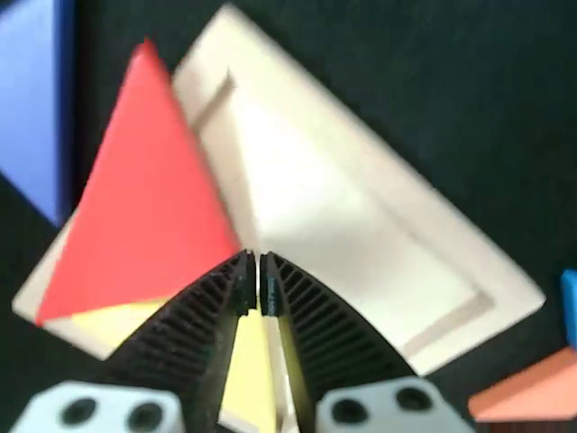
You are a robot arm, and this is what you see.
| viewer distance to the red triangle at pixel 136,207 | 0.12m |
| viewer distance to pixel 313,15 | 0.10m |
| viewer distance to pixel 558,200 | 0.12m |
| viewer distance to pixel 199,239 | 0.13m |
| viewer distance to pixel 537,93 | 0.10m |
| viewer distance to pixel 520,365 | 0.15m |
